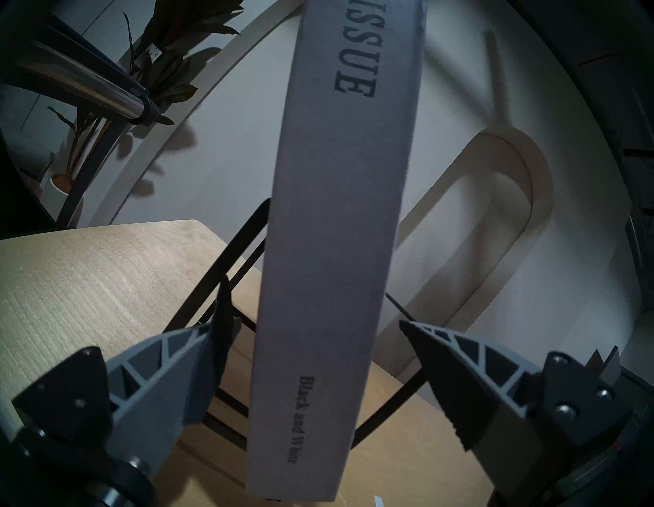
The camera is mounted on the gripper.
1. Determine whether the book at (340, 211) is positioned farther from the camera than the surface at (462, 155). Answer yes or no.
no
2. Find which of the surface at (384, 221) and the surface at (539, 107) lies farther from the camera.
the surface at (539, 107)
3. delta depth the surface at (545, 262) vs the surface at (177, 103), in mm? A rough figure will do. Don't use digits.
two hundred eighty-four millimetres
4. Guess how far the surface at (154, 79) is from the lens. Give it in mm. A rough figure will do. Don't use digits.
one thousand eighteen millimetres
5. What is the depth value of the surface at (198, 234), in mm? A rough figure will do. Don't use digits.
four hundred one millimetres
6. Kindly provide the distance between the book at (340, 211) and the surface at (539, 107). Give it in mm. A rough figure will do. Don't use digits.
two thousand eighty-two millimetres
7. how far the surface at (384, 221) from the surface at (462, 155)
Give it in mm. A rough figure will do. Don't use digits.
one thousand seven hundred seventy-five millimetres
